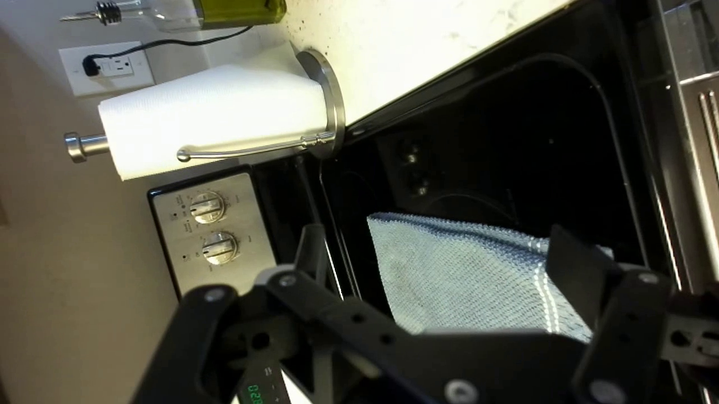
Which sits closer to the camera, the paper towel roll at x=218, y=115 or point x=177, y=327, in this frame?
point x=177, y=327
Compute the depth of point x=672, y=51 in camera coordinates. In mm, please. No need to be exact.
283 mm
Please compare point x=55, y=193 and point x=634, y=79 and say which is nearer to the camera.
point x=634, y=79
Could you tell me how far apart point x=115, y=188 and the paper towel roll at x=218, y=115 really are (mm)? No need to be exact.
274 mm
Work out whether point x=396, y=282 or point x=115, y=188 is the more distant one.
point x=115, y=188
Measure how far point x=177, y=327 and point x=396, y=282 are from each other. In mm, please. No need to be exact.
475 mm
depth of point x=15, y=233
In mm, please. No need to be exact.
634 mm
